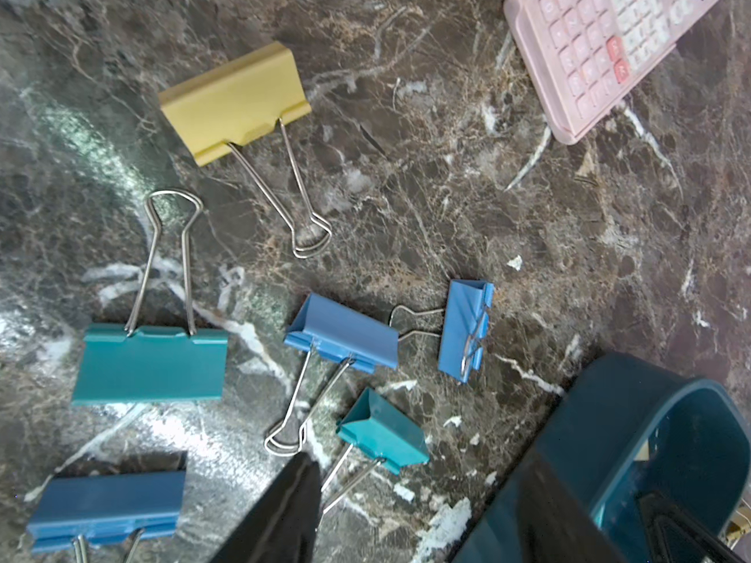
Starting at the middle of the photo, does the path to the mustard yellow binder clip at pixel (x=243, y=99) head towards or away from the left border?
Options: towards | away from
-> towards
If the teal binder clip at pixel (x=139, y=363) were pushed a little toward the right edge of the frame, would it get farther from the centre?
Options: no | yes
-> no
